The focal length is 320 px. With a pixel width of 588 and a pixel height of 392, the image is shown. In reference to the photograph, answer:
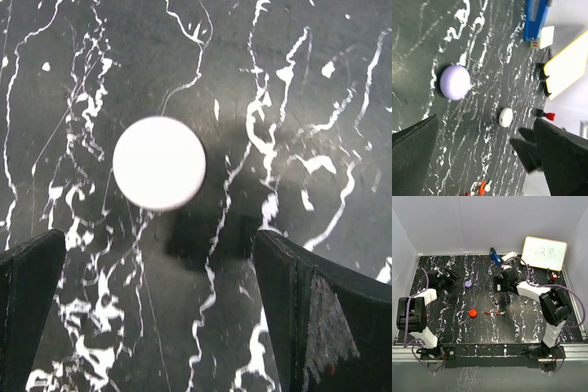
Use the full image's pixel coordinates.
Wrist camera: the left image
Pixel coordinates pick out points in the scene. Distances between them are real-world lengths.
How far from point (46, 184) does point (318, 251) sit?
0.539 feet

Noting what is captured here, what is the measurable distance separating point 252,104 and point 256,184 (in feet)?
0.142

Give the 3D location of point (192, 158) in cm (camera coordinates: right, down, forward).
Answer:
(-0.2, -1.9, 16.2)

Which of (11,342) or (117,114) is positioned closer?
(11,342)

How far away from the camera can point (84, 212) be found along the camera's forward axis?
192mm

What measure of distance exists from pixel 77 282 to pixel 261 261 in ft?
0.404

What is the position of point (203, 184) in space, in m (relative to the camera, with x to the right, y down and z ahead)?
(0.004, -0.006, 0.183)

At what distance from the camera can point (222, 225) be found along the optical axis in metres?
0.185

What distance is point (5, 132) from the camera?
19.0 centimetres

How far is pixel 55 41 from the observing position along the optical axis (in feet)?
0.587

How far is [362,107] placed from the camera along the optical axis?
6.65 inches

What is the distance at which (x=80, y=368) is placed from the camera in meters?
0.208

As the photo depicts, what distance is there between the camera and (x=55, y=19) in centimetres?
17.7

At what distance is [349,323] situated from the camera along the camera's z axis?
73mm

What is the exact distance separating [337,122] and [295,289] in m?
0.105

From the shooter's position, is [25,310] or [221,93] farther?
[221,93]

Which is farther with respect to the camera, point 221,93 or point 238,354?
point 238,354
